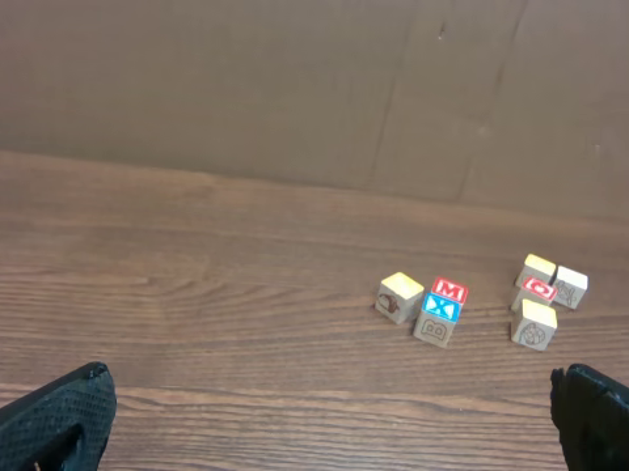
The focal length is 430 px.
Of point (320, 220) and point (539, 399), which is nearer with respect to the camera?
point (539, 399)

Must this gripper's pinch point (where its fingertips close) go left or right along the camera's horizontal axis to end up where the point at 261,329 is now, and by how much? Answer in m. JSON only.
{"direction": "left", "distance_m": 0.045}

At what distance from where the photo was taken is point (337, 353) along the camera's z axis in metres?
0.335

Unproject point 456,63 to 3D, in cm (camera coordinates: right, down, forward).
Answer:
(18.8, -22.8, 55.4)

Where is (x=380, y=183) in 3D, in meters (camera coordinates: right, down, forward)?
(0.099, -0.077, 0.630)

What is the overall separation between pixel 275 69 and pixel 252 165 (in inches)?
5.26

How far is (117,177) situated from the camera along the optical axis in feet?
1.764

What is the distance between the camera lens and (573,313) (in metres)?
0.434

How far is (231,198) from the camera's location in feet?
1.767

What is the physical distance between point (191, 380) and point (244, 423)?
4.9cm

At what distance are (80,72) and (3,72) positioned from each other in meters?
0.093

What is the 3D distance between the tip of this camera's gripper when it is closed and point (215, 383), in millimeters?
221

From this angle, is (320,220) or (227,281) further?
(320,220)

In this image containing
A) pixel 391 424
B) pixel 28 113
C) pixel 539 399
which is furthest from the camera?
pixel 28 113

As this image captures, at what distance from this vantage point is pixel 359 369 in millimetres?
325

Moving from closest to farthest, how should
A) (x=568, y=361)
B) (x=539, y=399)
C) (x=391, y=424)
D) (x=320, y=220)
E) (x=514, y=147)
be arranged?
(x=391, y=424) < (x=539, y=399) < (x=568, y=361) < (x=320, y=220) < (x=514, y=147)

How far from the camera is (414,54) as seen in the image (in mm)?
545

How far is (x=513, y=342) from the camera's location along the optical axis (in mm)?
379

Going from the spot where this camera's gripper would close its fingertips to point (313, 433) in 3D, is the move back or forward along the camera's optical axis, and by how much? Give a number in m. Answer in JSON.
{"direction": "forward", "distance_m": 0.177}

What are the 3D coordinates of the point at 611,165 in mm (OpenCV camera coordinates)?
(464, -109, 643)

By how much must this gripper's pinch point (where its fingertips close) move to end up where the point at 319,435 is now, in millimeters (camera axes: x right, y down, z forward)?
(1, 94, 176)

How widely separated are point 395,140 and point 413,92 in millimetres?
69

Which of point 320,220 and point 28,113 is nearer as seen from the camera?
point 320,220

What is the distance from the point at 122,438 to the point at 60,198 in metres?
0.320

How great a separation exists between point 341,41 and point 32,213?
0.400 metres

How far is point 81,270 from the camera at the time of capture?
0.374 metres

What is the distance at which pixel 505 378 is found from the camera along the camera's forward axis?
339mm
